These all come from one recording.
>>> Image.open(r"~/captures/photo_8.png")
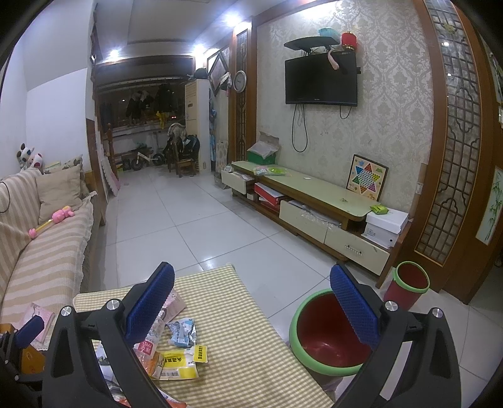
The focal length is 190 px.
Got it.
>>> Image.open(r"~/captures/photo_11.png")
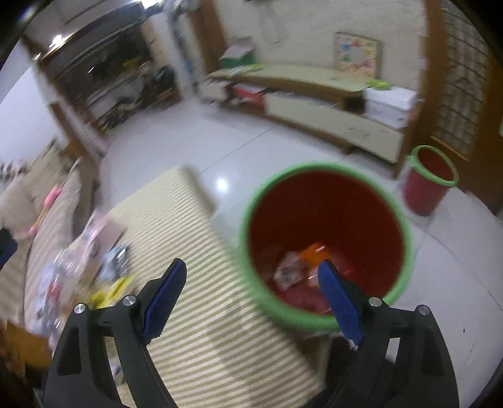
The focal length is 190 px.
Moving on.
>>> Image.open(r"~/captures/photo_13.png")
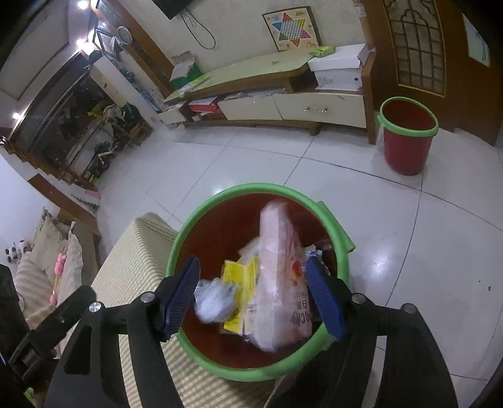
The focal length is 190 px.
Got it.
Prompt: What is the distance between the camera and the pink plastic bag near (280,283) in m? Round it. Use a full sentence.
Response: The pink plastic bag near (280,283) appears at a camera distance of 0.2 m.

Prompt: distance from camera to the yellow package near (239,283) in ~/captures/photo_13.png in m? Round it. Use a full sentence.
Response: The yellow package near (239,283) in ~/captures/photo_13.png lies at roughly 0.3 m from the camera.

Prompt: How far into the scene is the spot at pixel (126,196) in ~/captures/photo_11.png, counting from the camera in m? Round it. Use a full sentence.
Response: From the lens, the spot at pixel (126,196) in ~/captures/photo_11.png is about 1.3 m away.

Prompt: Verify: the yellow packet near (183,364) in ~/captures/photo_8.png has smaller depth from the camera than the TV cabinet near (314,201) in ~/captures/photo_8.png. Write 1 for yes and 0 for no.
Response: 1

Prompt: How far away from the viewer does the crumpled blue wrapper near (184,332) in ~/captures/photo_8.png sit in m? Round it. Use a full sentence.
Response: By my estimate, the crumpled blue wrapper near (184,332) in ~/captures/photo_8.png is 0.3 m from the camera.

